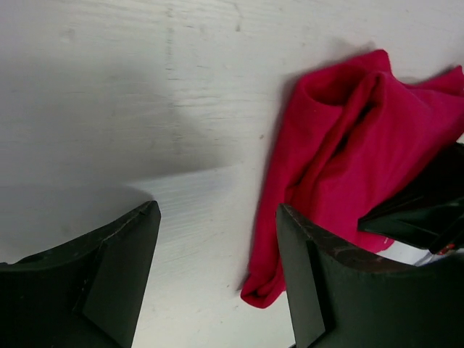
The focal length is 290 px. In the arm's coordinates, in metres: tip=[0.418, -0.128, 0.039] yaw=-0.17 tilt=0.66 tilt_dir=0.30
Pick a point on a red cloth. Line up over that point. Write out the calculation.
Red cloth: at (361, 130)
Going straight down, the gripper lands at: (199, 191)
Offset right in the picture ≈ 0.094 m
Offset up in the picture ≈ 0.025 m
Picture right, in the arm's axes = (cos(yaw), sin(yaw)) = (cos(-0.17), sin(-0.17)) = (0.986, -0.169)
Picture up, in the arm's axes = (-sin(yaw), cos(yaw)) = (0.169, 0.986)
Move = offset right * picture right + offset up * picture up = 0.094 * (0.986, -0.169) + 0.025 * (0.169, 0.986) = (0.097, 0.009) m
Target = tip + move = (0.418, -0.128) + (0.097, 0.009) = (0.515, -0.119) m
Length of the move = sqrt(0.097^2 + 0.009^2) = 0.097 m
Lined up before the move (within 0.02 m)? 0.097 >= 0.02, so no
